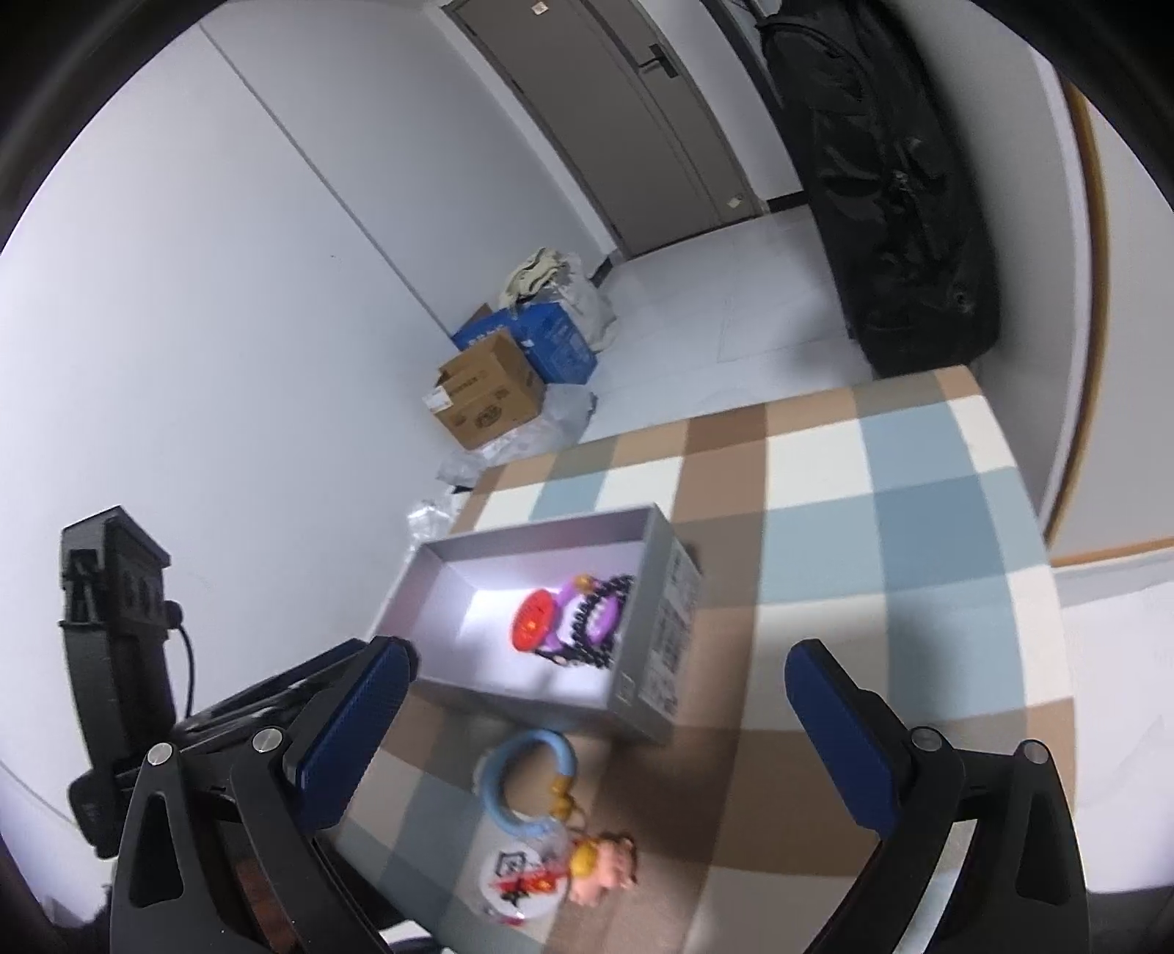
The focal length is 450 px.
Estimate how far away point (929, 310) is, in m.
0.294
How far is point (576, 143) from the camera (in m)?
1.806
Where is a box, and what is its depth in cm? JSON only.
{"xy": [462, 588], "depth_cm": 32.1}
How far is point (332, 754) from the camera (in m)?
0.064
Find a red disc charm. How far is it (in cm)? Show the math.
Pixel: (536, 614)
Edge pixels: (517, 650), (550, 592)
Apparent size = sqrt((550 - 517)^2 + (650 - 592)^2) = 67 px
Real size ≈ 4.2 cm
Depth = focal length * real size / apparent size = 450 * 4.2 / 67 = 28.2 cm
